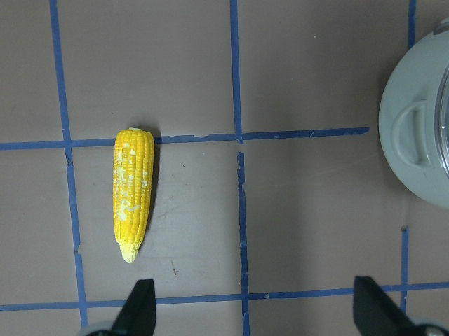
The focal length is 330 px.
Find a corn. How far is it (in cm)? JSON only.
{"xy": [135, 143], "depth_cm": 40.7}
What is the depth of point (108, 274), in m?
0.475
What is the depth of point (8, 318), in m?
0.478
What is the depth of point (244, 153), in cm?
45.7
